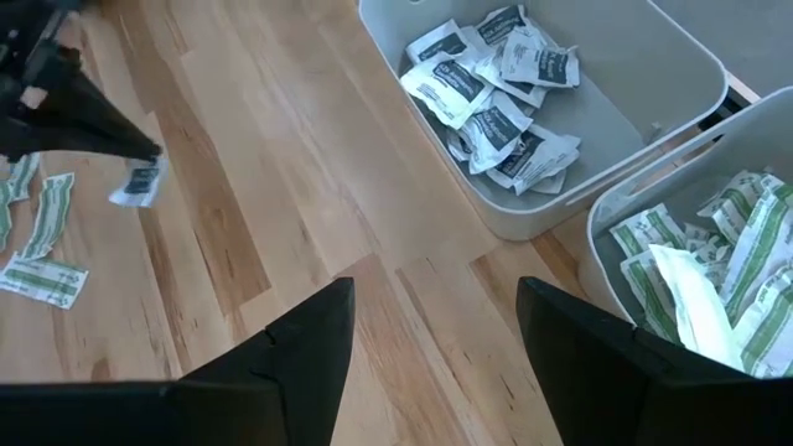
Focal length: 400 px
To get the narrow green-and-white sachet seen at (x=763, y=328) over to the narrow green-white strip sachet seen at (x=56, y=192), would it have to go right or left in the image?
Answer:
Left
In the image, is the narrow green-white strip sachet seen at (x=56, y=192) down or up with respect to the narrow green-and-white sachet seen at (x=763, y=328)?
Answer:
Up
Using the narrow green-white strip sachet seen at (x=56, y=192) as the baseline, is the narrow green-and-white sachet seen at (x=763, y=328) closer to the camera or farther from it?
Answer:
Closer
